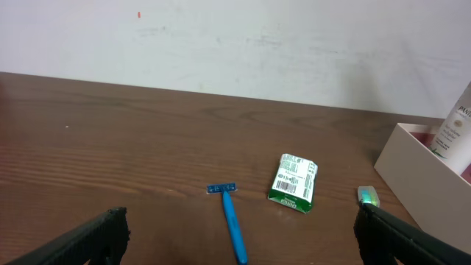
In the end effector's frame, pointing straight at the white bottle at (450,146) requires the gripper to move down.
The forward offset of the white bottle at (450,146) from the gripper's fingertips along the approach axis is 19.5 cm.
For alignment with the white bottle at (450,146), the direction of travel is right.
